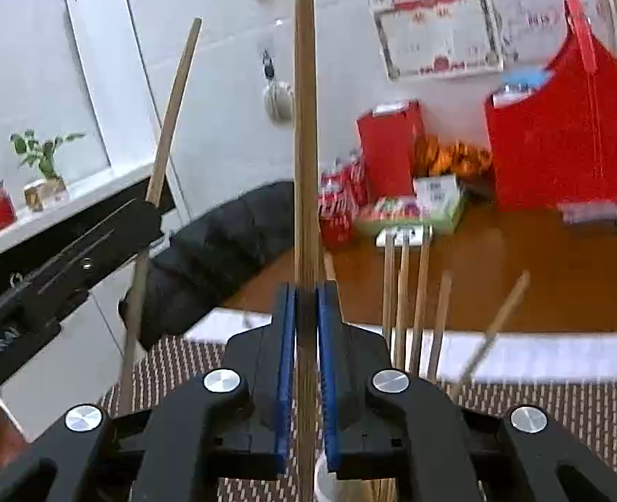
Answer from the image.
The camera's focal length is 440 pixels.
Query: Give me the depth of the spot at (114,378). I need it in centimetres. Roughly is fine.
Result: Approximately 131cm
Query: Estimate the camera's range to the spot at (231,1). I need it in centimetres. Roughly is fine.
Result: Approximately 106cm
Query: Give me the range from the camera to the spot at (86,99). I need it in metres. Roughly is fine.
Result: Approximately 1.49m
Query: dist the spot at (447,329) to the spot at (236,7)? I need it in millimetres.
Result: Approximately 994mm
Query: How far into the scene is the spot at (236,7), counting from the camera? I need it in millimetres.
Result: Approximately 1067mm
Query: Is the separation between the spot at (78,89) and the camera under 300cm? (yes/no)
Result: Yes
